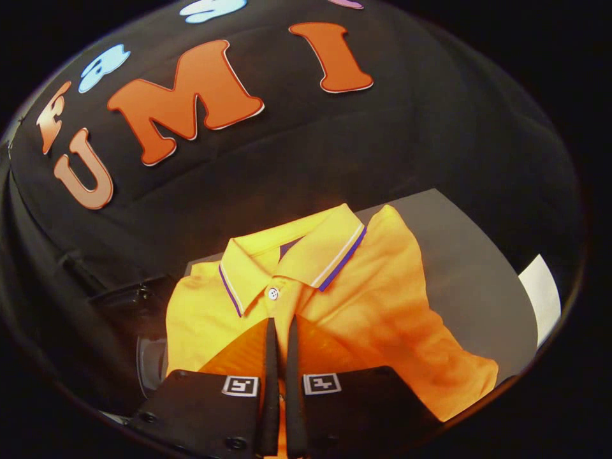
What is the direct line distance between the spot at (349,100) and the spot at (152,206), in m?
0.724

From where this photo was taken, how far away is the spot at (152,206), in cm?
53.9

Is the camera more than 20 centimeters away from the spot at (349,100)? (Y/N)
Y

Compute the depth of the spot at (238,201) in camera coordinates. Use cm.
60.4

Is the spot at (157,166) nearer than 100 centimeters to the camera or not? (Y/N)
Y

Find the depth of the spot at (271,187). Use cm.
59.9

